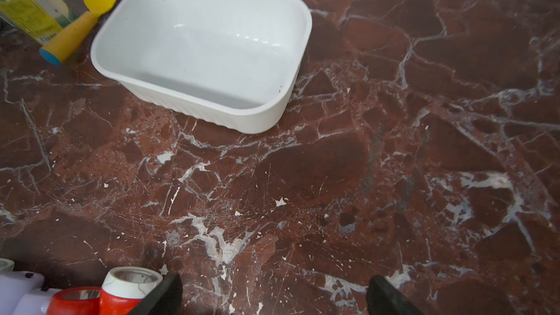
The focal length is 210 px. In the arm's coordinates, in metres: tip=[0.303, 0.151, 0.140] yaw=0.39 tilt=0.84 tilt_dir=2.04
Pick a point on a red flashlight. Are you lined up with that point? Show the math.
Red flashlight: pixel (73, 309)
Going straight down, the gripper lands at: (284, 266)
Error right in the picture ~ -0.183 m
Error up in the picture ~ -0.032 m
Picture right, in the arm's axes = (cos(yaw), sin(yaw)) = (cos(0.39), sin(0.39)) = (0.925, 0.380)
Picture up, in the arm's axes = (-sin(yaw), cos(yaw)) = (-0.380, 0.925)
Move = error right * picture right + error up * picture up = -0.183 * (0.925, 0.380) + (-0.032) * (-0.380, 0.925) = (-0.157, -0.099) m
Target = tip + move = (0.303, 0.151) + (-0.157, -0.099) = (0.146, 0.052) m
Length of the move = sqrt((-0.157)**2 + (-0.099)**2) = 0.186 m
Lined up (within 0.02 m)? 0.186 >= 0.02, so no
